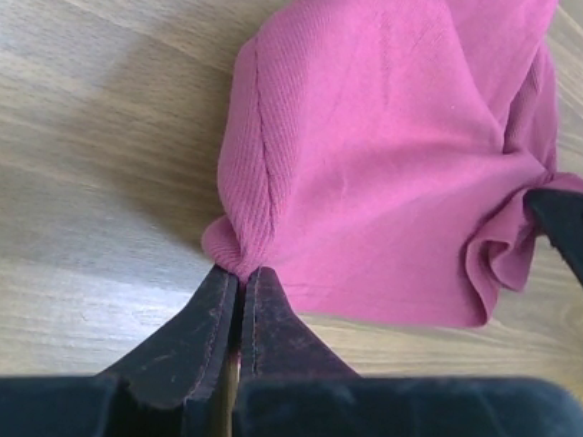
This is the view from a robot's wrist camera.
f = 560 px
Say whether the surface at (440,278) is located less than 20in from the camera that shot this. yes
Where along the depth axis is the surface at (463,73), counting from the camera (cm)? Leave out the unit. 28.4
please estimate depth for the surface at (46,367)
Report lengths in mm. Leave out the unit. 236
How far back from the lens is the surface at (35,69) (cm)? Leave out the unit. 20.9
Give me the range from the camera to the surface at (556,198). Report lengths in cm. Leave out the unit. 34.5
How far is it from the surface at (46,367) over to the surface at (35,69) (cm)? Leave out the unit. 12.4
